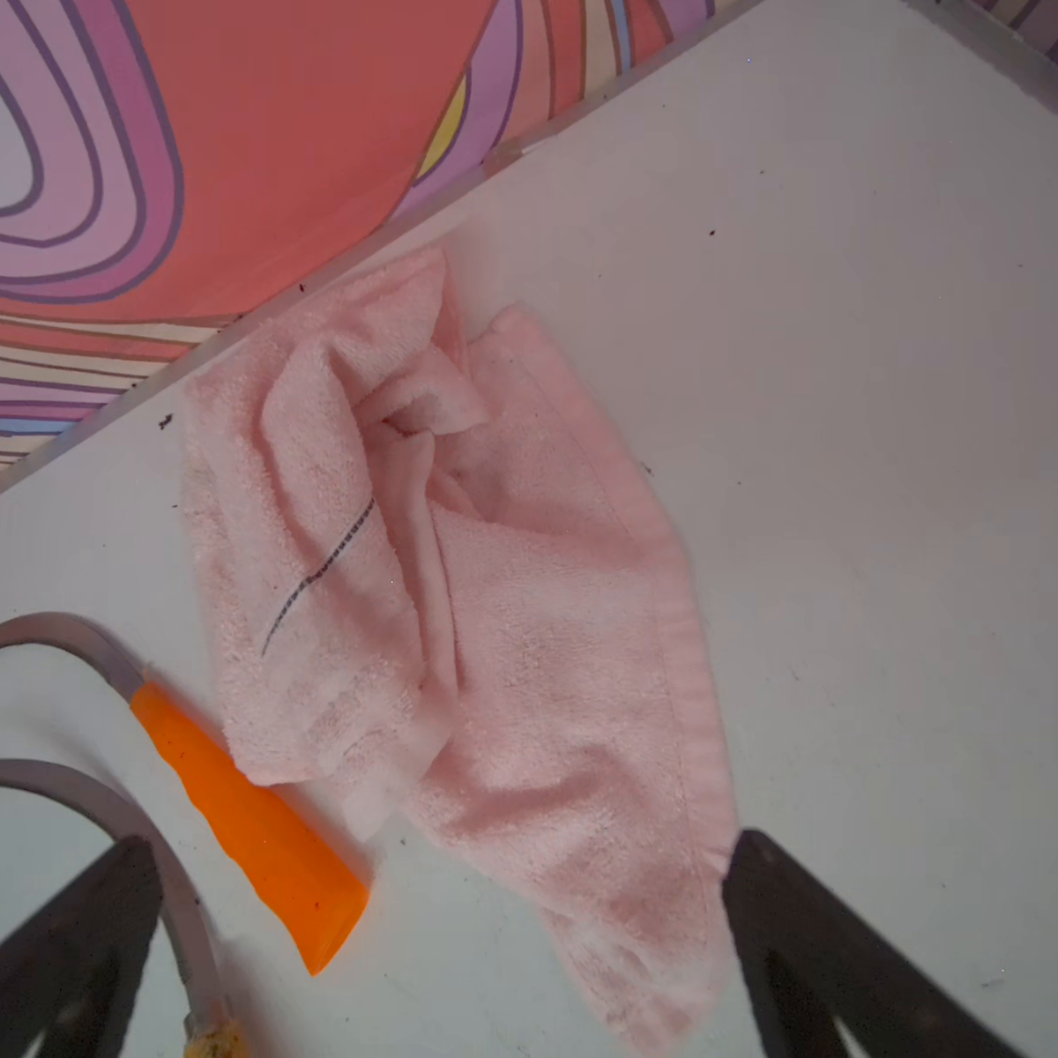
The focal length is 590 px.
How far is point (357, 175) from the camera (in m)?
0.331
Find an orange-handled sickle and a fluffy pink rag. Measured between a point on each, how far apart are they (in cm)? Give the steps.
Orange-handled sickle: at (301, 875), depth ~ 22.4 cm
Fluffy pink rag: at (448, 578), depth ~ 23.5 cm
Difference in the image plane ~ 11.8 cm
Depth difference = 23.5 - 22.4 = 1.1 cm
Straight-line distance = sqrt(difference in the image plane**2 + depth difference**2) = sqrt(11.8**2 + 1.1**2) = 11.9 cm
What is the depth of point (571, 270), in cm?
28.7
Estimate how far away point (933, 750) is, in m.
0.190
